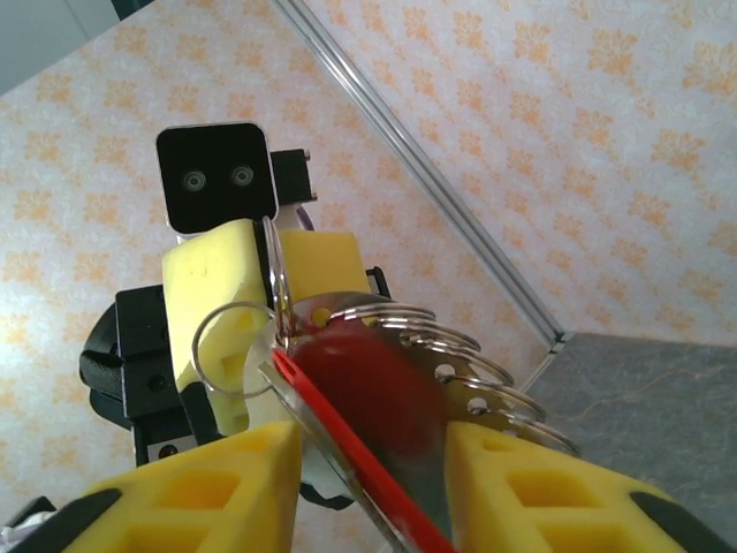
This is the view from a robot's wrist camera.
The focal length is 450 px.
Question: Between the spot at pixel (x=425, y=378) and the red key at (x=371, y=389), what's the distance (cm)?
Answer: 1.1 centimetres

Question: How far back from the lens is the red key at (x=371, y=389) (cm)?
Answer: 9.2 centimetres

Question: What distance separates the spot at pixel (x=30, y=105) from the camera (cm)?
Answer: 68.8 centimetres

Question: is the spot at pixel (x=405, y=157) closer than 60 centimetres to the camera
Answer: No

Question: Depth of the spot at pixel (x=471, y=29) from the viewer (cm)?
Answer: 56.1 centimetres

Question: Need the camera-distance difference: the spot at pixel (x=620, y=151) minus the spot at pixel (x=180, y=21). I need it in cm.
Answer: -23.3 centimetres

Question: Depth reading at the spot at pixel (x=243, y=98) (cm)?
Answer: 78.0 centimetres

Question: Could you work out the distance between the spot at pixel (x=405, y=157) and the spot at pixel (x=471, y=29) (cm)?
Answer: 30.4 centimetres

